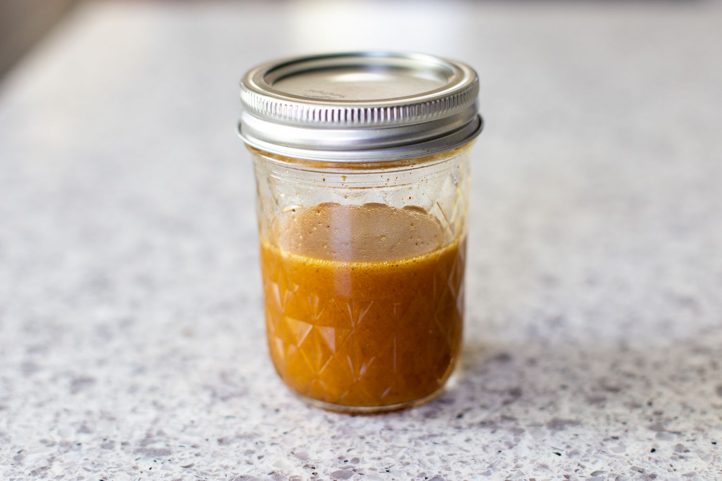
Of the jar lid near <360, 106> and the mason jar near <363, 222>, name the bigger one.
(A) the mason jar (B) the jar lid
A
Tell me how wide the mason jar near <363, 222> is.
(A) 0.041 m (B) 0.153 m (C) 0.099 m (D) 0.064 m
D
